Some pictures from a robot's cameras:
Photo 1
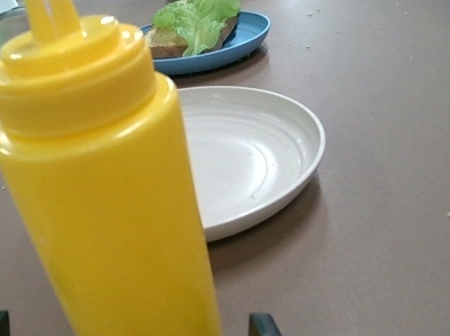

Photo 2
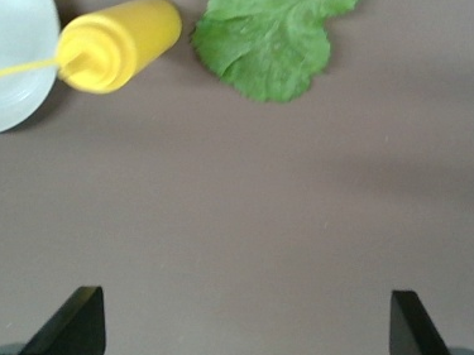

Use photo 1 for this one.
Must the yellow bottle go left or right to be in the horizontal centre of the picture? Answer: right
